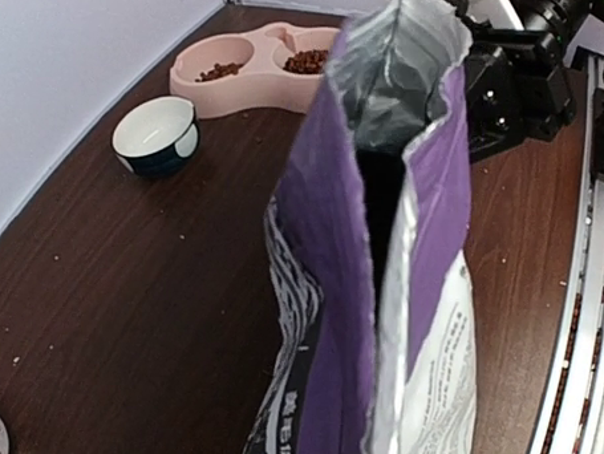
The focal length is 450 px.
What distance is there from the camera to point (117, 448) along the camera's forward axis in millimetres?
368

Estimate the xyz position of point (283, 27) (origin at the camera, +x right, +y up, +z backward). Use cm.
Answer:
(-3.4, 31.3, -65.4)

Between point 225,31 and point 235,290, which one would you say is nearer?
point 235,290

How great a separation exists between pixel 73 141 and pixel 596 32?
88.3 centimetres

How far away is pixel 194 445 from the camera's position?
0.363 metres

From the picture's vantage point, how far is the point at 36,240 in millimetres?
538

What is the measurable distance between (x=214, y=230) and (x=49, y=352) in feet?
0.783

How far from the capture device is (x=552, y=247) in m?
0.428

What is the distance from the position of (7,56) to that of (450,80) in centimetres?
64.2

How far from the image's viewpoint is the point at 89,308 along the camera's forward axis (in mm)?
464

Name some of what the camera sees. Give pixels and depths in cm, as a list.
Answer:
- pink bowl (255, 88): 59.7 cm

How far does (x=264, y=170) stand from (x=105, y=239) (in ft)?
0.710

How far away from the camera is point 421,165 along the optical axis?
9.3cm

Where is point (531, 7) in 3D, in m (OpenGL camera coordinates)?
(0.145, 0.145, -0.239)

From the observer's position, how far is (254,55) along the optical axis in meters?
0.616

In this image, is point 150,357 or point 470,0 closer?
point 470,0

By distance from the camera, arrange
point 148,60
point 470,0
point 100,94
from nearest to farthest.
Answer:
point 470,0, point 100,94, point 148,60

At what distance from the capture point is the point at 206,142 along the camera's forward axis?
0.592 m
